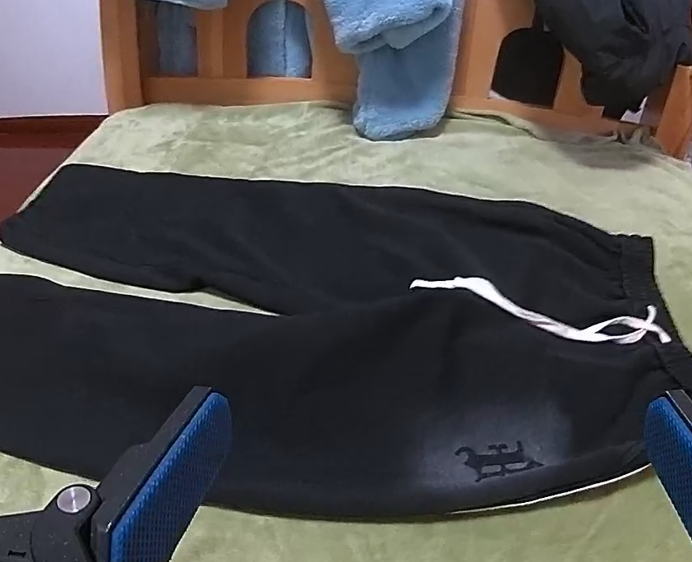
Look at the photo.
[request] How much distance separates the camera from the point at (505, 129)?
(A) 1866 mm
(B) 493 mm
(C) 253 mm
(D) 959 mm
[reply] D
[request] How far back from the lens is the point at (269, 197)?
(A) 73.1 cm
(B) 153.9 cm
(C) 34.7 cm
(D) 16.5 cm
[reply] A
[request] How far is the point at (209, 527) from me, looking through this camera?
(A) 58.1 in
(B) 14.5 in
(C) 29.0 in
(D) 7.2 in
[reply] B
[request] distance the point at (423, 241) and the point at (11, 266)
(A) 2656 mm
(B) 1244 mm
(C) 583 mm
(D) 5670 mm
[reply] C
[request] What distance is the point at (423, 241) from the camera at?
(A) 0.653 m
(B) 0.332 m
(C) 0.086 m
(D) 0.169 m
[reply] A
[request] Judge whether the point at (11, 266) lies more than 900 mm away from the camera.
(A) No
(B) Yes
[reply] A
